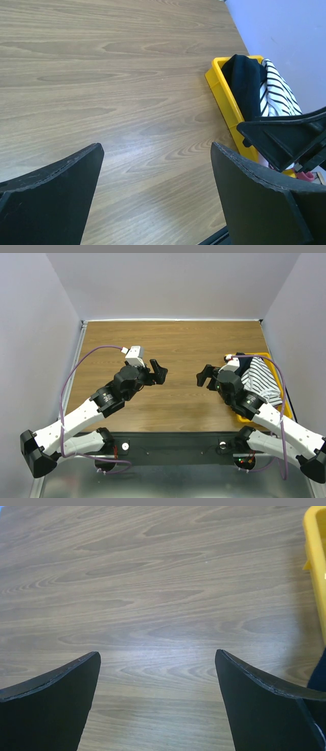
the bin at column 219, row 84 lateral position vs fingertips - 15.6 centimeters right.
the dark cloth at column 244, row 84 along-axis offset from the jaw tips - 32.4 centimeters.
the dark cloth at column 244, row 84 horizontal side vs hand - Right.
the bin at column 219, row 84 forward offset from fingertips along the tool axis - 34.0 centimeters.
